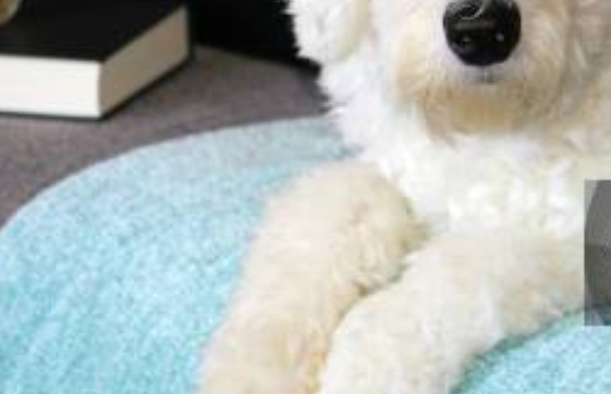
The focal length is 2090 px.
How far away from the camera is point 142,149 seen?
89.0 inches

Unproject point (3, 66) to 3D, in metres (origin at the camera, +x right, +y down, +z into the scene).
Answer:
(-0.34, -0.15, 2.40)

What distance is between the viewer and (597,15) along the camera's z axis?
6.05ft

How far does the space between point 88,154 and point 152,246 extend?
0.86 ft

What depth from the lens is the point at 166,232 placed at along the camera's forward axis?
82.2 inches

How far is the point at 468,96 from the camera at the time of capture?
71.1 inches

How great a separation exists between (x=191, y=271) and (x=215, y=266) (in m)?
0.02

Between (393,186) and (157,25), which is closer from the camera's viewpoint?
(393,186)

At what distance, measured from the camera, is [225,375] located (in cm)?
180

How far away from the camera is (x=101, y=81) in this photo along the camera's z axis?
238 centimetres

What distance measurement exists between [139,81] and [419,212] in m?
0.57

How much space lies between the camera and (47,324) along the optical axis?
2.10 m

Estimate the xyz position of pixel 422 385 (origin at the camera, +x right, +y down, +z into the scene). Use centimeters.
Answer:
(10, 16, 174)

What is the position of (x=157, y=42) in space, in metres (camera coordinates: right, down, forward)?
(-0.18, -0.18, 2.49)

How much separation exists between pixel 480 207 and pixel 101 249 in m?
0.40

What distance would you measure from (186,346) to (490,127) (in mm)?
352

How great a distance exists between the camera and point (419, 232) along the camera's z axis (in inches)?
79.2

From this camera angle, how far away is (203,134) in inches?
91.2

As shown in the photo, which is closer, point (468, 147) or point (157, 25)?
point (468, 147)

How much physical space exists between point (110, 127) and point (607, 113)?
66 cm
